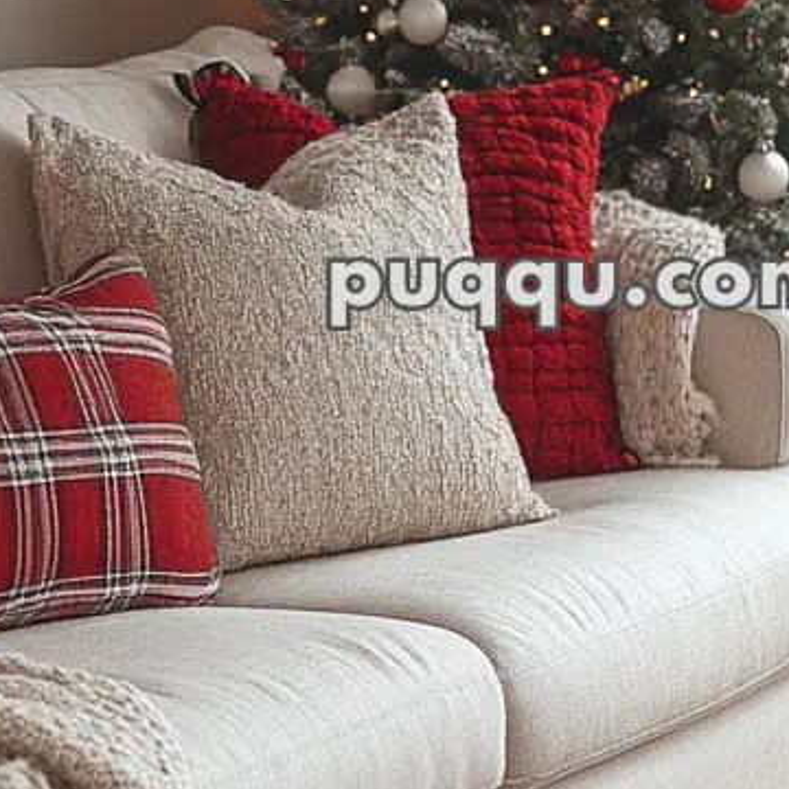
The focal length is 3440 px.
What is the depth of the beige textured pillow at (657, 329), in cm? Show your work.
Edge pixels: (657, 209), (657, 468)
Physical size ≈ 28.5 cm
Apparent size = 468 - 209 = 259 px
Distance from the camera = focal length · physical size / apparent size = 3440 · 28.5 / 259 = 378.5 cm
